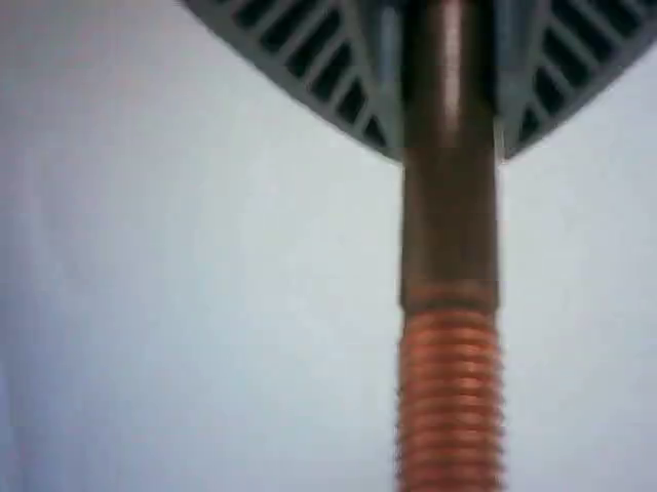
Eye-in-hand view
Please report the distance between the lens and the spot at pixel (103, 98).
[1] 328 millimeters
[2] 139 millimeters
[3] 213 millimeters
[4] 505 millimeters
[1] 328 millimeters
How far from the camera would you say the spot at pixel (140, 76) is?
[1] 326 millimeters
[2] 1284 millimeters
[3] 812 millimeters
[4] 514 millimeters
[1] 326 millimeters
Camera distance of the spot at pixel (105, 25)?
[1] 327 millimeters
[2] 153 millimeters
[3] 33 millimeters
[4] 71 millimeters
[1] 327 millimeters
